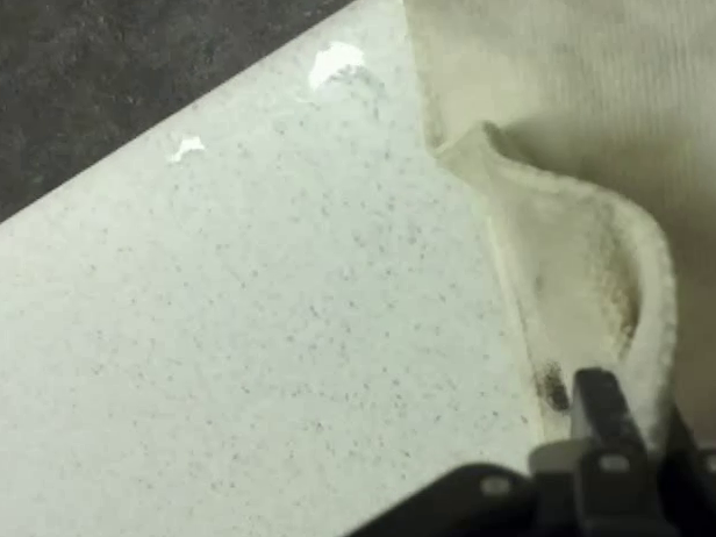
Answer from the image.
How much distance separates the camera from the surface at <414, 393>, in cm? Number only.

27.8

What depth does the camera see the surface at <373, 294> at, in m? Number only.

0.277

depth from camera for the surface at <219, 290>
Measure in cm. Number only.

31.7

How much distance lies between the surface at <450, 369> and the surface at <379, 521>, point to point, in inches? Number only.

6.2

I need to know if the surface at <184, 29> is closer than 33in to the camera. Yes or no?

No.

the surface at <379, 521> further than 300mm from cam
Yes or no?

No.

